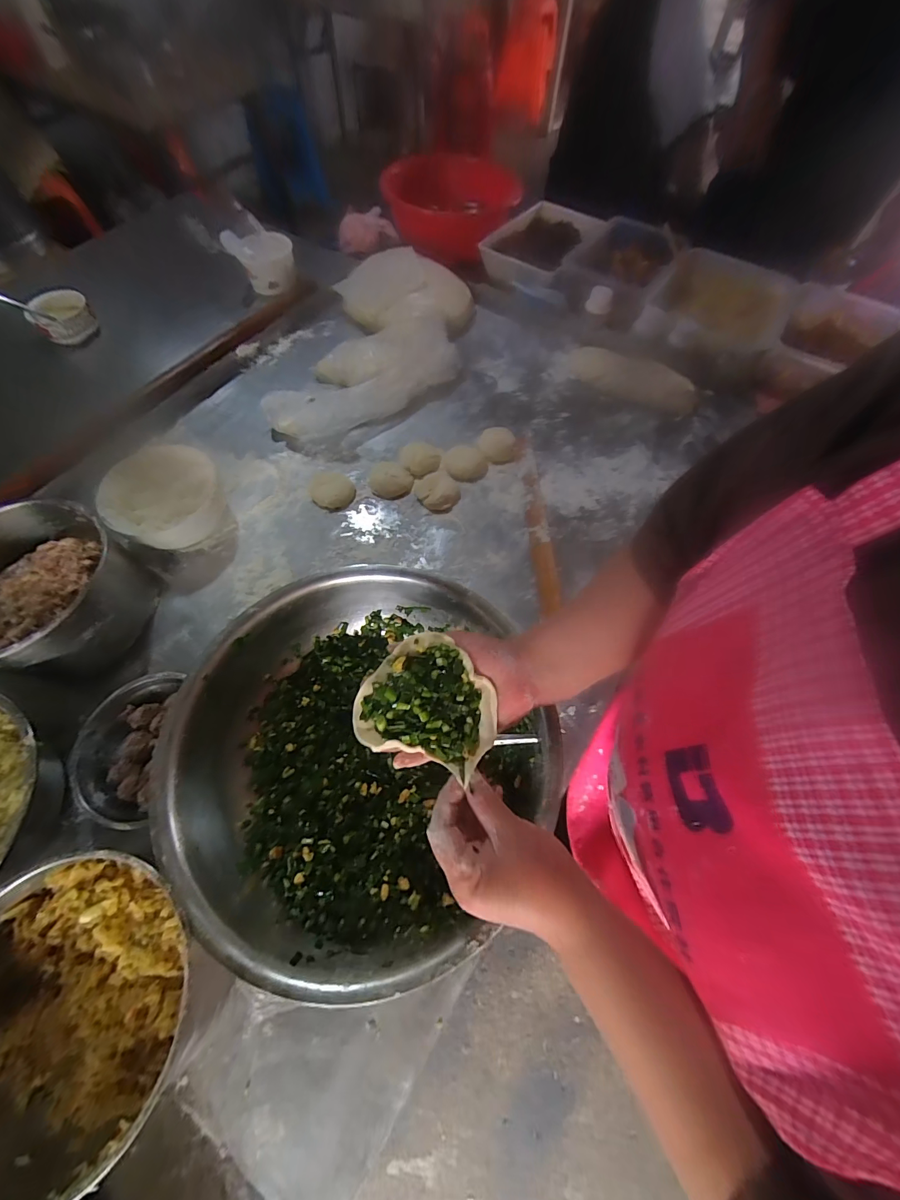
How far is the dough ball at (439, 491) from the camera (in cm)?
65.9
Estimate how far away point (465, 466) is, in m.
0.67
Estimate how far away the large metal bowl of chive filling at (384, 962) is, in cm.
45.8
